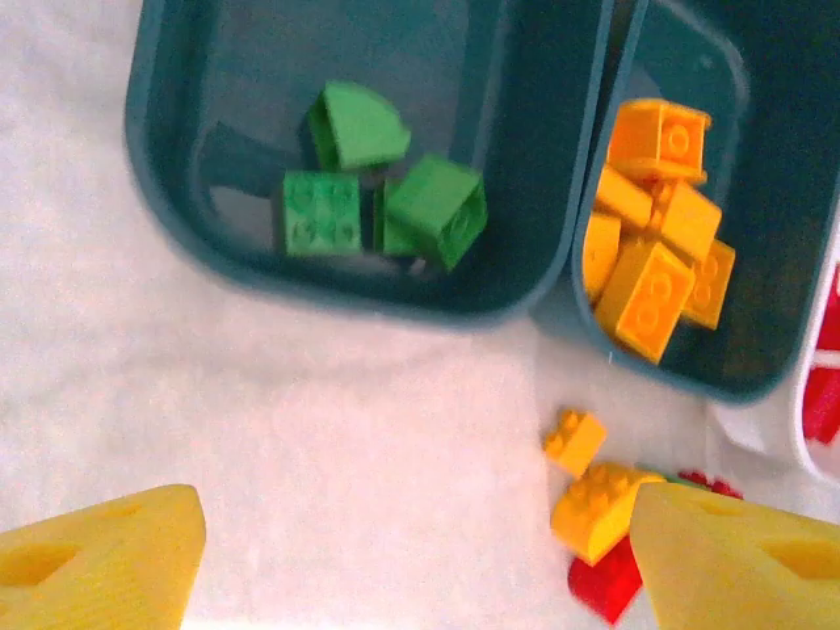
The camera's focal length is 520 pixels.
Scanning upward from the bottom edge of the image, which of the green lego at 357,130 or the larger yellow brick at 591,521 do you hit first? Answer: the larger yellow brick
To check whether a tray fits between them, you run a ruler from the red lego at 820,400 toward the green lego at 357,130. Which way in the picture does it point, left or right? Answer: left
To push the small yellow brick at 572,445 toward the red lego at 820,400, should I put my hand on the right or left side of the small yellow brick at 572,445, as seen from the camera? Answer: left
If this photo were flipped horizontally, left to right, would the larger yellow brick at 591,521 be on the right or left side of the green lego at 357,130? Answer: left
